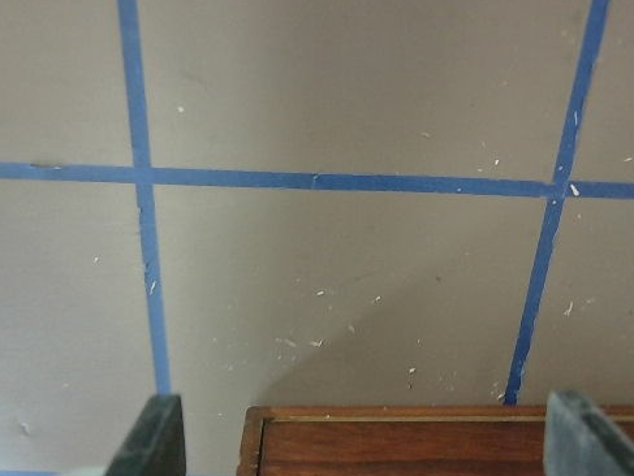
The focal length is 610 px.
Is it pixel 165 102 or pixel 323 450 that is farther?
pixel 323 450

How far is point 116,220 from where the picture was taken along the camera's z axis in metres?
0.356

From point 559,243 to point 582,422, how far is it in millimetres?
258

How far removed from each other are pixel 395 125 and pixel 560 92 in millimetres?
89

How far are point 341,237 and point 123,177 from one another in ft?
0.425

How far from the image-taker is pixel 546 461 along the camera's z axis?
142 millimetres

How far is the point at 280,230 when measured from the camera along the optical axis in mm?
358

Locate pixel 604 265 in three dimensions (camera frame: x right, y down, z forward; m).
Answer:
(0.176, 0.017, 0.370)

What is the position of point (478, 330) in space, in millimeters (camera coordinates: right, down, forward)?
(103, 60, 387)

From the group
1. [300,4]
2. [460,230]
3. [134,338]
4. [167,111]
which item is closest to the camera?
[300,4]

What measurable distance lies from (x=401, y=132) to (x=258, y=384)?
0.623 feet

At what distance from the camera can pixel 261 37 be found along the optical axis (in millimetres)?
315

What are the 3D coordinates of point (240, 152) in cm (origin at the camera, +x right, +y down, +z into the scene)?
(-4.3, -4.7, 33.9)

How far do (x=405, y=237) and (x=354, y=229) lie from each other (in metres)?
0.031

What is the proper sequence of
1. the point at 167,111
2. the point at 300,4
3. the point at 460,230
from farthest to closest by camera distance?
the point at 460,230
the point at 167,111
the point at 300,4

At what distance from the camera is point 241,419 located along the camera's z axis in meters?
0.415

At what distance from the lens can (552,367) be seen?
400 mm

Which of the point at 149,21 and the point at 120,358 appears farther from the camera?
the point at 120,358

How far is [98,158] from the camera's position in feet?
1.117

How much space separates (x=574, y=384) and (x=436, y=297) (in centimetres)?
12.1

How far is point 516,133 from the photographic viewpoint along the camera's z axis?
0.335m

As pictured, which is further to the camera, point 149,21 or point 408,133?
point 408,133

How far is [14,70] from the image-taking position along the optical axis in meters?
0.321
